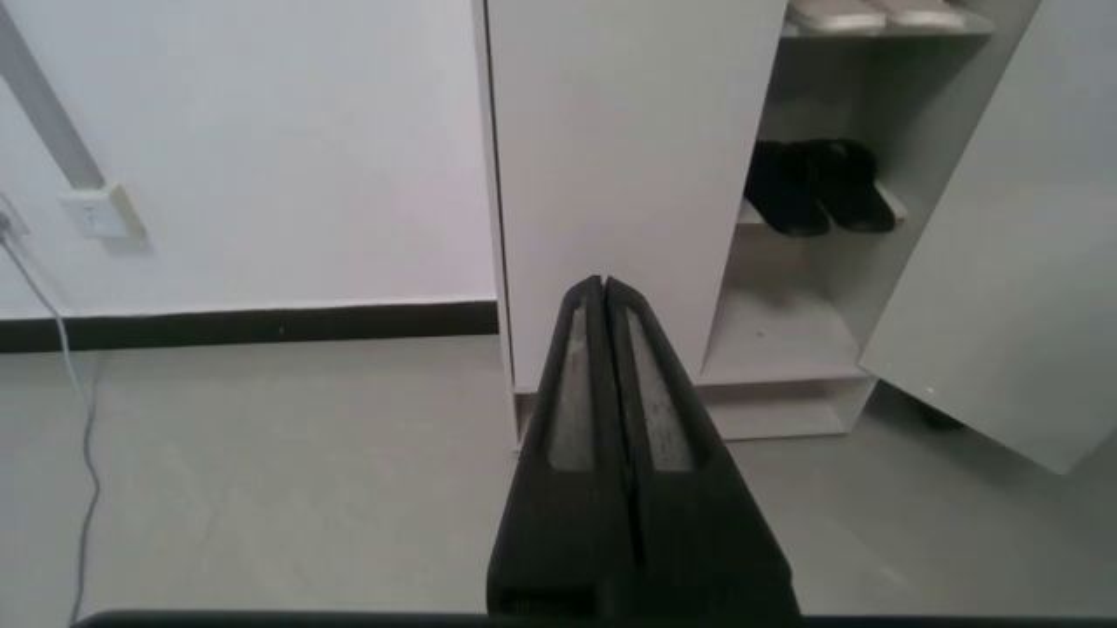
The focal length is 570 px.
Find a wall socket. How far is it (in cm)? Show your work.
Pixel: (103, 213)
Edges: (97, 189), (106, 237)
Span in the image = sqrt((106 - 97)**2 + (237 - 189)**2) = 49 px
Physical span ~ 7.5 cm
Depth = focal length * physical span / span in the image = 570 * 7.5 / 49 = 87.2 cm
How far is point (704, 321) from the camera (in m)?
0.70
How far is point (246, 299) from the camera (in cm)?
97.1
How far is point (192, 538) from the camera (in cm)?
77.9
